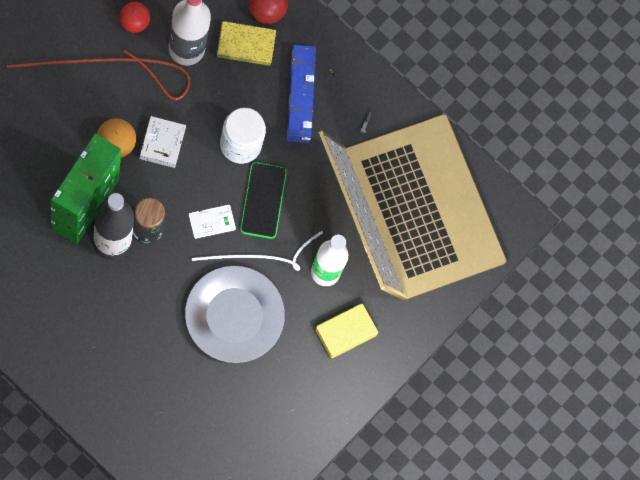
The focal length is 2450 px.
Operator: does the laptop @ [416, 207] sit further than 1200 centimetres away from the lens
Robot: No.
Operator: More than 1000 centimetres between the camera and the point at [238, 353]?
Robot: No.
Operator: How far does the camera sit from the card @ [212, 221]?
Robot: 495 centimetres.
